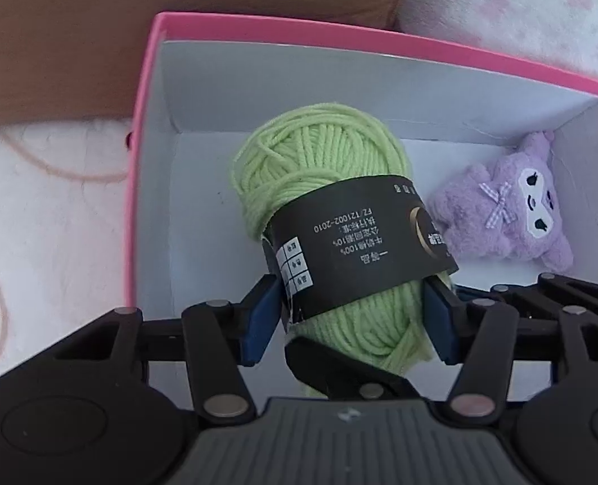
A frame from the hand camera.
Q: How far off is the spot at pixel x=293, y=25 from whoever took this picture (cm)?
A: 16.0 centimeters
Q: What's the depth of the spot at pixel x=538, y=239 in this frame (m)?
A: 0.254 meters
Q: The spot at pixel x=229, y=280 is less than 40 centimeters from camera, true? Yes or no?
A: yes
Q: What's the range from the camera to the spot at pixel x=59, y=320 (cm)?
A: 20.9 centimeters
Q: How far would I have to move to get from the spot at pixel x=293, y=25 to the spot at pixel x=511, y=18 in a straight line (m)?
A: 0.130 meters
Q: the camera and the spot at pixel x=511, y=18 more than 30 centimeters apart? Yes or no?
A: no
